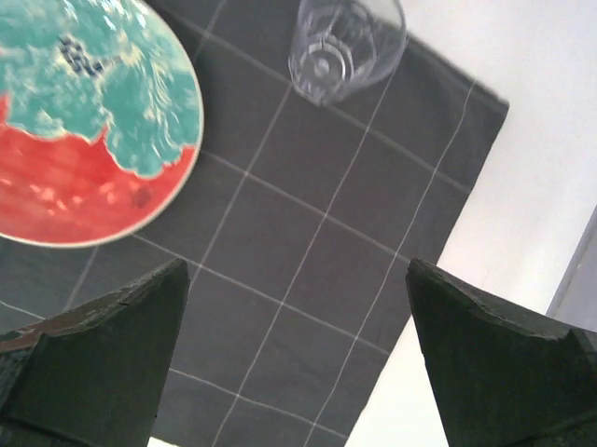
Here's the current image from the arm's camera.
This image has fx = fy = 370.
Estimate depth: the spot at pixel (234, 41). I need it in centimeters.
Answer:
Its depth is about 33.4 centimeters.
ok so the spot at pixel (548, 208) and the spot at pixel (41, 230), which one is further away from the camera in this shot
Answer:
The farther one is the spot at pixel (548, 208).
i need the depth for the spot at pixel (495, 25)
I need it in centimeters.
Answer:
Roughly 39.2 centimeters.
